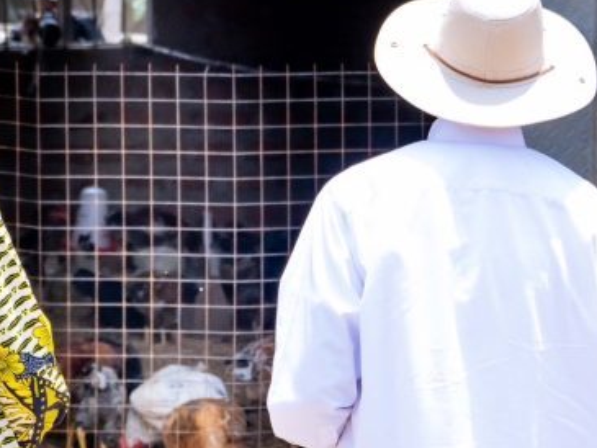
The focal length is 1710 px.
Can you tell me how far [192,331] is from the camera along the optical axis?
20.3 ft

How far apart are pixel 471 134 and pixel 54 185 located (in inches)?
227

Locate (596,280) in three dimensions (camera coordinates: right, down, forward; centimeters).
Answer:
(51, 10, 297)

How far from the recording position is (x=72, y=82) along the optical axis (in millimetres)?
11439

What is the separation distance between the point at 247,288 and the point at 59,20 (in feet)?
20.7

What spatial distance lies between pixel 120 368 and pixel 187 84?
5.42 meters

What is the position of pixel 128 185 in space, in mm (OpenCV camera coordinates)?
(-837, -188, 8405)

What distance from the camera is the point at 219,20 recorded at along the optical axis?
11573 millimetres

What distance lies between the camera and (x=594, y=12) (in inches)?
202

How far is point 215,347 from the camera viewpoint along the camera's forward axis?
6.38m

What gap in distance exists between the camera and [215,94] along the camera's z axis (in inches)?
406

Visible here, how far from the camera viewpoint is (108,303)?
20.4 ft

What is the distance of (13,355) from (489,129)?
928 millimetres

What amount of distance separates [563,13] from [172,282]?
1.88 metres

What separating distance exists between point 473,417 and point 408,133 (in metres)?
4.37

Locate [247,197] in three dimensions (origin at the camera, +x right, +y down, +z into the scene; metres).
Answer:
(-0.26, -0.14, 8.76)

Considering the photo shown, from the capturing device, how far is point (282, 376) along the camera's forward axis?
9.70 ft

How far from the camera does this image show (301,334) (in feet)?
9.61
